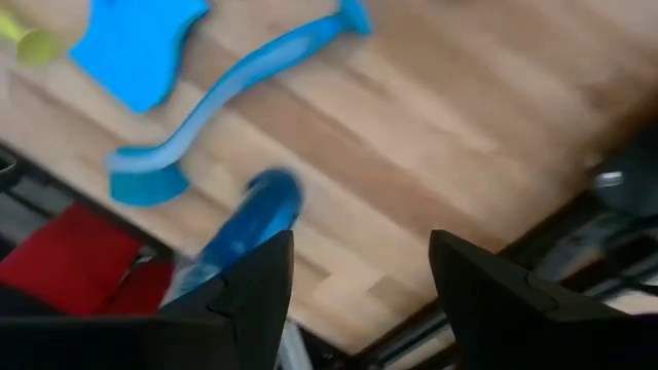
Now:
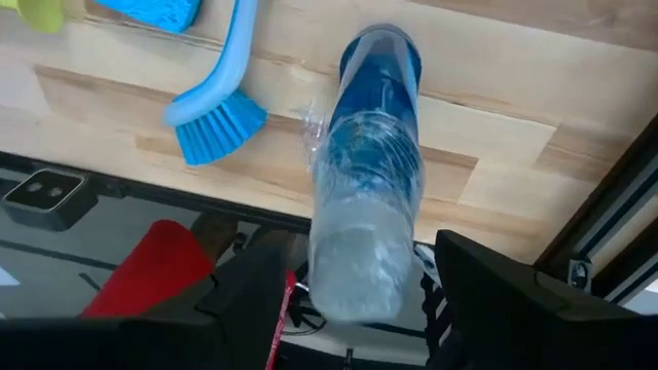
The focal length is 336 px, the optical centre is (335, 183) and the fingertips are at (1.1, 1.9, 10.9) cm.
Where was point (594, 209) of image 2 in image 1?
[396, 335]
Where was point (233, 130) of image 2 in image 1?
[157, 191]
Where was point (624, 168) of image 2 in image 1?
[420, 315]
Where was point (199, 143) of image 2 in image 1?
[126, 190]
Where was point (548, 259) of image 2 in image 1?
[362, 356]
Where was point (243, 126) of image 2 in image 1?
[165, 191]
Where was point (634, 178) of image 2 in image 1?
[425, 323]
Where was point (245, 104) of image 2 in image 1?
[173, 177]
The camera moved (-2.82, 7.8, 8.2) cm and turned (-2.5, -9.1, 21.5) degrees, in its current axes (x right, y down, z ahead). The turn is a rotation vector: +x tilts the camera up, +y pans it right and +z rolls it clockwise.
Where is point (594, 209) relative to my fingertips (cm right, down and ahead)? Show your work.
In image 1: (396, 335)
Lens distortion: small
With the camera's turn undone = (396, 335) rotated by (2.5, 9.1, -21.5) degrees = (502, 282)
Shift in x = 502 − 594 = -92 px
Pixels from centre = 502 − 335 = 167 px
Depth = (focal length × move right − pixels from centre × move ahead) / shift = (336 × (-2.82) − 167 × 8.2) / (-92) = (-947.52 − 1369.4) / (-92) = -2316.92 / (-92) = 25.2 cm
Right of the camera ≈ 19.7 cm
Down from the camera ≈ 1.9 cm
From the fingertips = (right, down, depth) − fingertips = (19.7, 1.9, 25.2) − (1.1, 1.9, 10.9) = (18.6, 0.0, 14.3) cm
Is that point where the fingertips would close? no
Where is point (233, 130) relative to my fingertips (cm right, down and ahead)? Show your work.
In image 1: (157, 191)
Lens distortion: small
With the camera's turn undone = (157, 191) rotated by (2.5, 9.1, -21.5) degrees = (231, 227)
Shift in y = 227 − 130 = 97 px
Pixels from centre = 227 − 183 = 44 px
Depth = (focal length × move down − pixels from centre × move ahead) / shift = (336 × 7.8 − 44 × 8.2) / 97 = (2620.8 − 360.8) / 97 = 2260 / 97 = 23.3 cm
Right of the camera = (x − centre x) × depth / focal length = (233 − 335) × 23.3 / 336 = -7.1 cm
Down from the camera = (y − centre y) × depth / focal length = (130 − 183) × 23.3 / 336 = -3.7 cm
From the fingertips = (right, down, depth) − fingertips = (-7.1, -3.7, 23.3) − (1.1, 1.9, 10.9) = (-8.2, -5.6, 12.4) cm
Is that point where the fingertips would close? no
